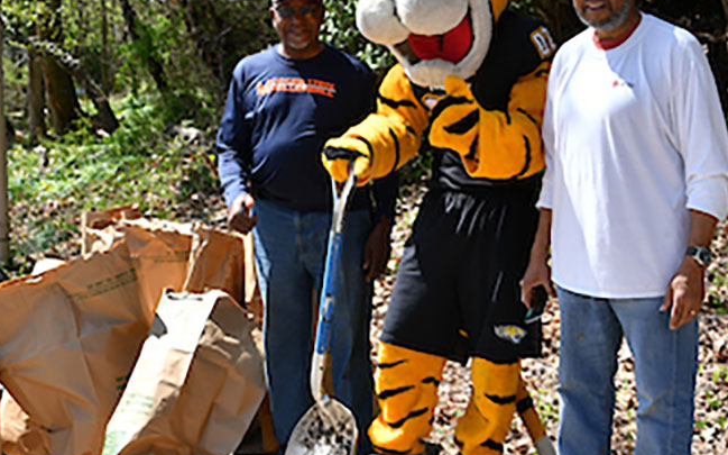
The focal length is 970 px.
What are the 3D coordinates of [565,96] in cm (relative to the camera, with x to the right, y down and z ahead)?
(62, -41, 305)

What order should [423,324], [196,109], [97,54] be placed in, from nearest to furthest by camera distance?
[423,324]
[196,109]
[97,54]

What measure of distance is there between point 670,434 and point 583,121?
96cm

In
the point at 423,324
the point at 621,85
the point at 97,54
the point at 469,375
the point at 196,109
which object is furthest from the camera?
the point at 97,54

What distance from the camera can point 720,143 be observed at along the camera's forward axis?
2.80m

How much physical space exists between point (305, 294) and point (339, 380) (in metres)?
0.36

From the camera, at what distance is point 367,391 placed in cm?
387

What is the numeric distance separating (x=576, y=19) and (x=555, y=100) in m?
4.76

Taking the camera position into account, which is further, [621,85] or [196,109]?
[196,109]

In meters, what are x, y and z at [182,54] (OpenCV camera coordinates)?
(-2.00, -1.90, 10.51)

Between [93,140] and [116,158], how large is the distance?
69.7 inches

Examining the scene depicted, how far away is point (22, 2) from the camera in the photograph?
11.9m

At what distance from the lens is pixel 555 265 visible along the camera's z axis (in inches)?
124

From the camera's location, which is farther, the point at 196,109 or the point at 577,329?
the point at 196,109

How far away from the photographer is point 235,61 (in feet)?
33.6

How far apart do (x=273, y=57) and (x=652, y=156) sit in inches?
62.5

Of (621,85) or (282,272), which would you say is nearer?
(621,85)

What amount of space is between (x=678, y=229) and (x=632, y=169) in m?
0.22

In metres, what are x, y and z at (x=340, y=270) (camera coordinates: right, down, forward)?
(-0.09, 0.16, 3.63)

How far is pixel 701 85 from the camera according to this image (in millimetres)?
2816

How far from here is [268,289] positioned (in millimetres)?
3798

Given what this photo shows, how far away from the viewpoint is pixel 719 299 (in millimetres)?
5359

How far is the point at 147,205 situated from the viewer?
9006 mm
